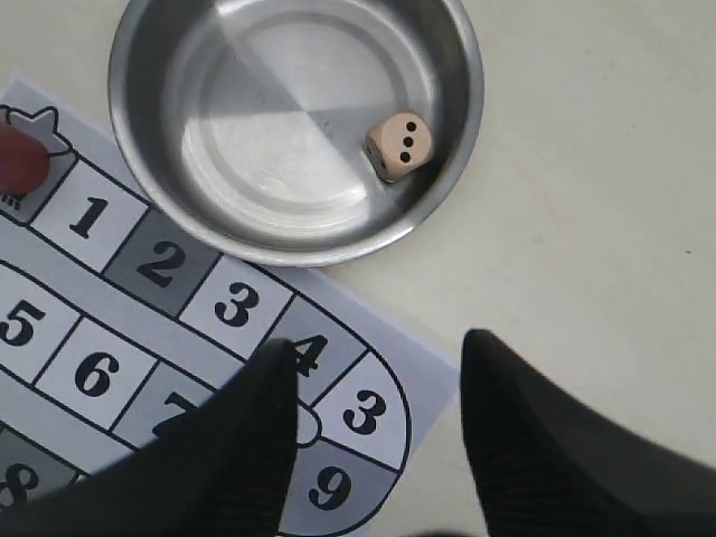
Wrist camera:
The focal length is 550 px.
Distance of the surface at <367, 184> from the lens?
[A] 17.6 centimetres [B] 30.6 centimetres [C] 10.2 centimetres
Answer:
B
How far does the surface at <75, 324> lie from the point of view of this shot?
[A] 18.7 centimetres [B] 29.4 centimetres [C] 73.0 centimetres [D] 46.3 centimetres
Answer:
B
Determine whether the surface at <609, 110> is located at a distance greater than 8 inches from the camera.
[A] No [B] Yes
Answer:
B
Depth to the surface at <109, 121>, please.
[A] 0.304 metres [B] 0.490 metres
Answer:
A
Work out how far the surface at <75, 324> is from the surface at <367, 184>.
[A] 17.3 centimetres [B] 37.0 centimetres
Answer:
A
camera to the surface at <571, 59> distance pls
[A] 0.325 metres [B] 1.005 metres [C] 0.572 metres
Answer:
A
